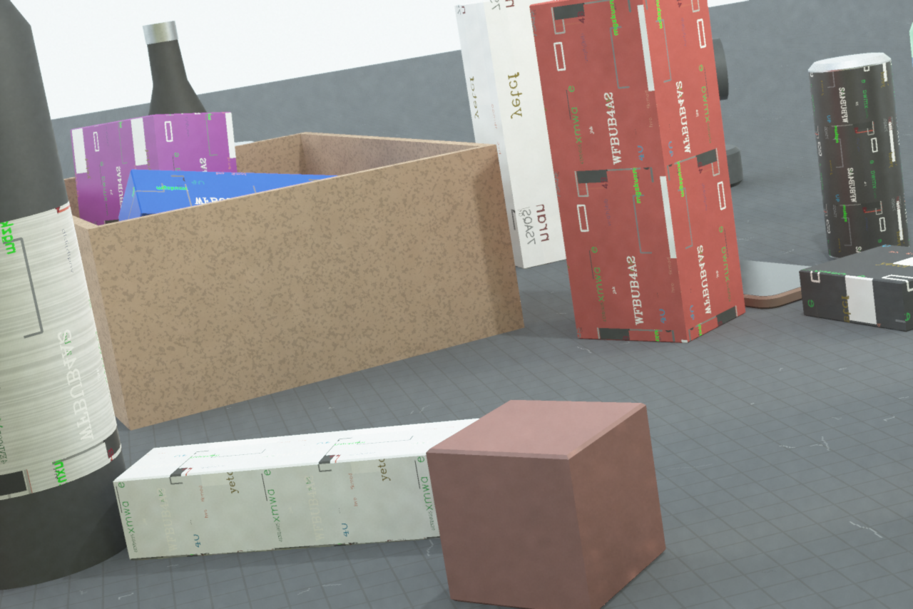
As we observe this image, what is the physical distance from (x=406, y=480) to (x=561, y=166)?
0.326 m

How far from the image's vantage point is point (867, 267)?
0.859 meters

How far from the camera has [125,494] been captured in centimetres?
64.9

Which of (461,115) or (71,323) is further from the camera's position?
(461,115)

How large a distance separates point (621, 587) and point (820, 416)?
0.200m

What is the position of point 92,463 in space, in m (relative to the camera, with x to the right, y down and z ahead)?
(-0.159, 0.069, 0.657)

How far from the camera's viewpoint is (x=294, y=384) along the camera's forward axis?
915 mm

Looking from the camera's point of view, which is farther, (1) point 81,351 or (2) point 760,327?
(2) point 760,327

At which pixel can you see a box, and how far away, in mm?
(862,288), 839 mm

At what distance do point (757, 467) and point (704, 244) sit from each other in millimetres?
257

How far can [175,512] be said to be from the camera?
64.6cm

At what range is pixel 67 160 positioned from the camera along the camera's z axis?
3120 millimetres

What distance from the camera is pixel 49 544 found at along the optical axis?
646 mm

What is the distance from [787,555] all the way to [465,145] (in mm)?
482

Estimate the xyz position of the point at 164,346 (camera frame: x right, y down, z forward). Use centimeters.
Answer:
(-17.1, 2.4, 87.9)

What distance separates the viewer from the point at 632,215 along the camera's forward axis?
870mm

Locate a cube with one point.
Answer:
[547, 504]

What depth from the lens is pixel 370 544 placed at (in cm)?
62.9

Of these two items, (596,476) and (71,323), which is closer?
(596,476)
